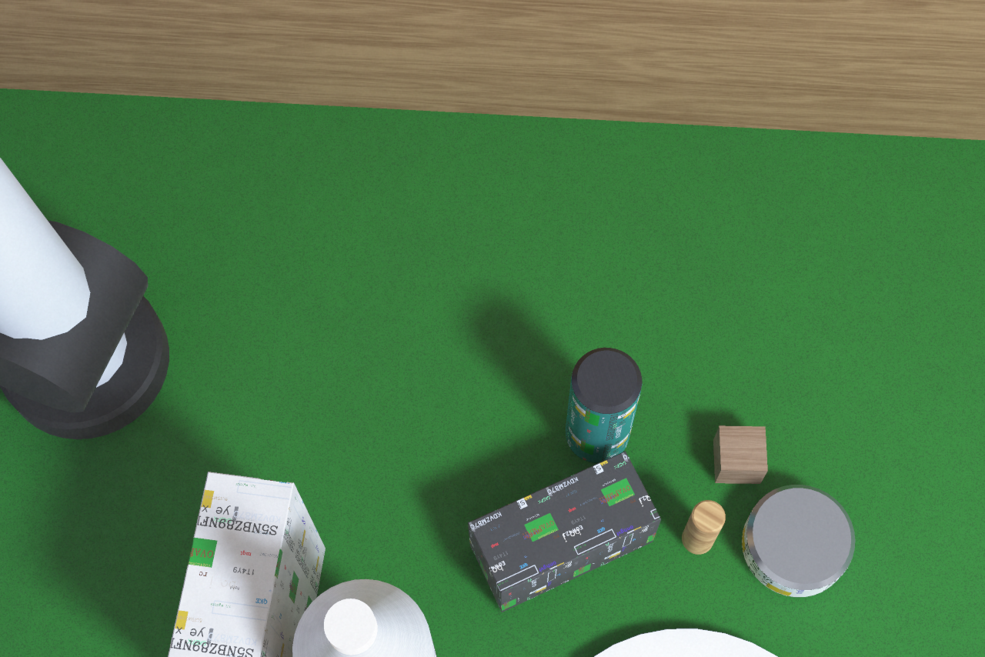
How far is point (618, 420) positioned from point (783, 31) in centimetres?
34.8

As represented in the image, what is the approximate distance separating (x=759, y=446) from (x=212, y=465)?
1.472ft

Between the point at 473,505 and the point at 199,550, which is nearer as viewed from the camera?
the point at 199,550

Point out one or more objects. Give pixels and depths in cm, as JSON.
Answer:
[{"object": "can", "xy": [798, 541], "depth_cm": 115.2}]

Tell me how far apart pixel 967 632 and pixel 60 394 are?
732 mm

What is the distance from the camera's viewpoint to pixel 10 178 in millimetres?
981

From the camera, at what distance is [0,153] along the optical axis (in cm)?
133.1

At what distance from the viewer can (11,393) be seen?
120.6 centimetres

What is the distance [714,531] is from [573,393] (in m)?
0.152

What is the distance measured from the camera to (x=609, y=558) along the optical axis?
1171mm

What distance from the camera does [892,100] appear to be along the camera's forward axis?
4.180 feet

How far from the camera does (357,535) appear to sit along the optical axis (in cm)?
119.4

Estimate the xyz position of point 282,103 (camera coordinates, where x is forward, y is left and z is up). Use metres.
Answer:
(1.347, 0.192, 0.206)

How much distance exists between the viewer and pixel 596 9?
1.178 m

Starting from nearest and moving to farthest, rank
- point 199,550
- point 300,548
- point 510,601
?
point 199,550
point 300,548
point 510,601

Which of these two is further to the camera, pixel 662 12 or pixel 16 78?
pixel 16 78

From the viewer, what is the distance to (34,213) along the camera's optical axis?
3.343 feet

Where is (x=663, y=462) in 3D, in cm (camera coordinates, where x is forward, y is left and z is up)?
(121.4, -14.1, -11.1)
